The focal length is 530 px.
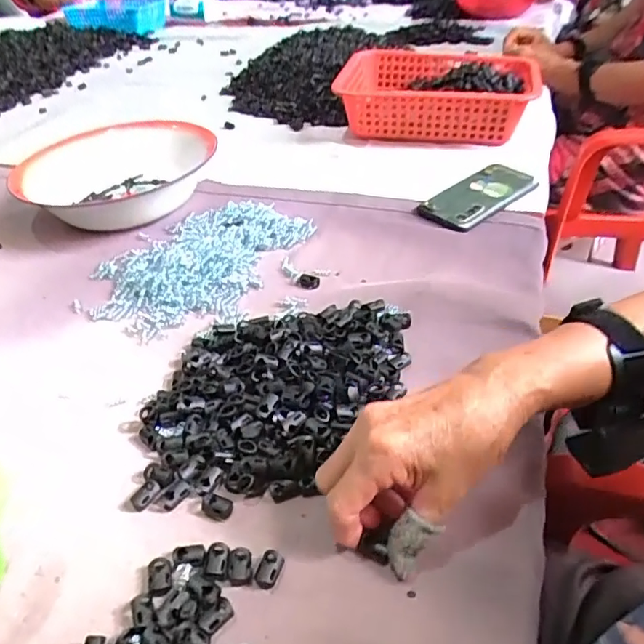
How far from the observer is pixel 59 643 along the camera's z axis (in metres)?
0.30

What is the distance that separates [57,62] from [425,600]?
1683mm

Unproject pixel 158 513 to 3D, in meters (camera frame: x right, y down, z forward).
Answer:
(-0.111, 0.130, 0.359)

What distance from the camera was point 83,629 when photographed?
1.001 feet

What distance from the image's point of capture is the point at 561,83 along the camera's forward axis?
1.05 meters

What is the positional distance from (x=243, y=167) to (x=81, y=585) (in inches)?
34.03

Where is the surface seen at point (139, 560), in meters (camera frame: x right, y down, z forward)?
(-0.116, 0.152, 0.336)

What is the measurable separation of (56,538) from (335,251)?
15.04 inches

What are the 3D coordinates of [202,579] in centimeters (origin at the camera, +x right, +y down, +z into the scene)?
(-7.2, 15.5, 31.7)

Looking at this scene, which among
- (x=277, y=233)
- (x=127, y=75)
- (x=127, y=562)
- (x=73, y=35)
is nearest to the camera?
(x=127, y=562)

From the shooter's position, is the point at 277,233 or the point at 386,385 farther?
the point at 277,233

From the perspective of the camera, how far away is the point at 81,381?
471 millimetres

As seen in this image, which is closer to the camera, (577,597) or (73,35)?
(577,597)

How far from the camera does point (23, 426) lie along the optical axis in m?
0.43

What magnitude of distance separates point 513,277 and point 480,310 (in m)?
0.09

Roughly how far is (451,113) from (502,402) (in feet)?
2.15

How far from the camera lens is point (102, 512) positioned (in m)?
0.36

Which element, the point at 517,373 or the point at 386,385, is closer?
the point at 517,373

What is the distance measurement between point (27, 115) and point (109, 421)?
107.7 cm

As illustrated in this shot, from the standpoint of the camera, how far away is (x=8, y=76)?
136.0 cm

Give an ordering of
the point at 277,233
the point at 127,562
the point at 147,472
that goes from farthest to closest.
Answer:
the point at 277,233 → the point at 147,472 → the point at 127,562

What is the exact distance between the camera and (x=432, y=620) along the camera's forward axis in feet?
0.98

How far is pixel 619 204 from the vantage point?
1110 millimetres
